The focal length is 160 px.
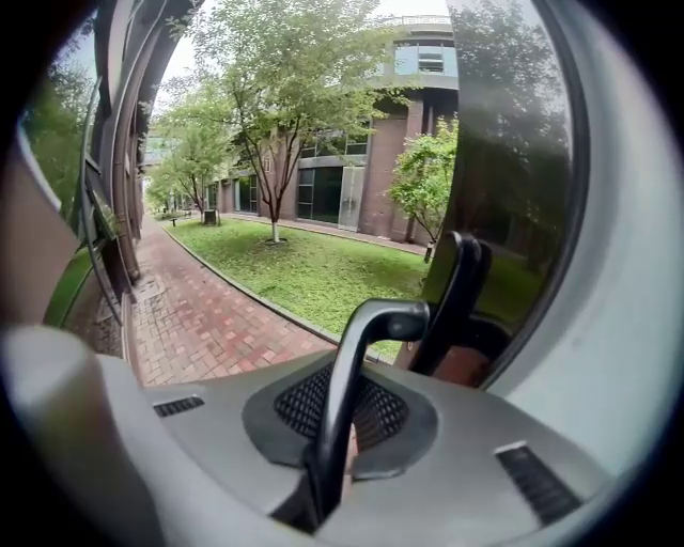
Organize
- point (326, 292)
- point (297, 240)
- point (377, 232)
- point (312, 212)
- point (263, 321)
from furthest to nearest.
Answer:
point (312, 212) → point (377, 232) → point (297, 240) → point (326, 292) → point (263, 321)

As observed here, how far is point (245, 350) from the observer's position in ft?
3.97

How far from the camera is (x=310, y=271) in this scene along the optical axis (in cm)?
274.3

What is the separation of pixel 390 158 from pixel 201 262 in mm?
6400

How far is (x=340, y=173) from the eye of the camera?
240.38 inches

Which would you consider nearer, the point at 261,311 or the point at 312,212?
the point at 261,311

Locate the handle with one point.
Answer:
(345, 406)

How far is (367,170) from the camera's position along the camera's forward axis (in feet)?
18.12

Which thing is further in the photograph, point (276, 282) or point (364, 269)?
point (364, 269)

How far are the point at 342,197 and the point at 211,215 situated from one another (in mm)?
5856

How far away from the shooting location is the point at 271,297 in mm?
1973

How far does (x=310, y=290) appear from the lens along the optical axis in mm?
2227

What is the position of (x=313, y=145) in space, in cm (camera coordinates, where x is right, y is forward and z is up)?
(-135.6, 608.9, 556.5)

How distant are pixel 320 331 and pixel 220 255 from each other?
3.05m

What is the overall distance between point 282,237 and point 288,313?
137.98 inches

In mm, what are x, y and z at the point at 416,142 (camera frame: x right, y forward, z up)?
(1086, 1914, 1910)

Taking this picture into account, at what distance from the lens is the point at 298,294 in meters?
2.10

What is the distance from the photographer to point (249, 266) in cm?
270.6
